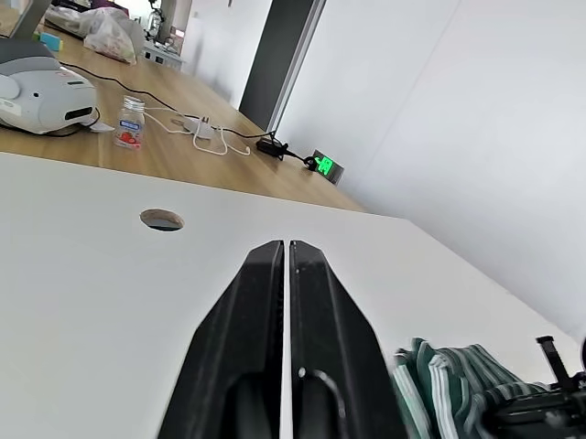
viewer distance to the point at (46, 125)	37 centimetres
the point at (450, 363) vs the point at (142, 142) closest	The point at (450, 363)
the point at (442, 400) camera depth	26 centimetres
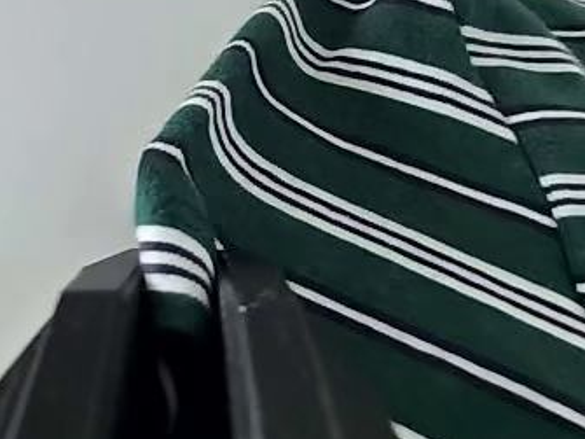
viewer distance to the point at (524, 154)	14 centimetres
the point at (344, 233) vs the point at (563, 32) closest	The point at (344, 233)
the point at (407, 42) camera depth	14 centimetres
